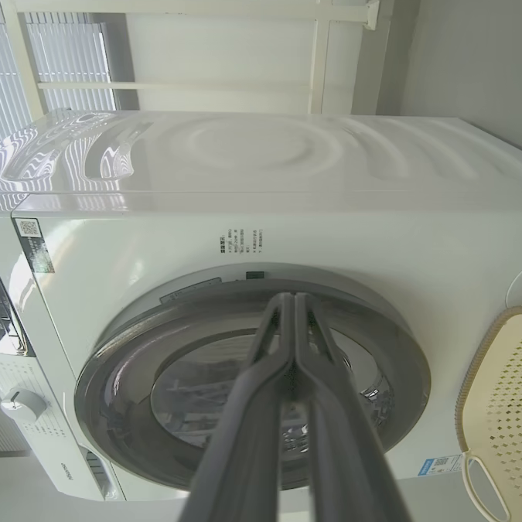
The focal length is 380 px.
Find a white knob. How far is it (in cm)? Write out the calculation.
Pixel: (24, 404)
Edges: (9, 393), (38, 417)
Span in the image = √((38 - 9)² + (417 - 393)²) = 38 px
Real span ≈ 5.8 cm
Depth = focal length × real span / span in the image = 380 × 5.8 / 38 = 58.0 cm
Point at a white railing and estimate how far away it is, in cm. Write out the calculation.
Pixel: (319, 10)
Edges: (10, 42), (327, 42)
Span in the image = 327 - 10 = 317 px
Real span ≈ 97.2 cm
Depth = focal length × real span / span in the image = 380 × 97.2 / 317 = 116.5 cm
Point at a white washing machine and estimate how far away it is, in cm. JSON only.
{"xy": [114, 238], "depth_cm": 41.0}
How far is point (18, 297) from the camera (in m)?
0.480
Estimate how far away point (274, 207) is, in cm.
41.4
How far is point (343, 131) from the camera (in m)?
0.704
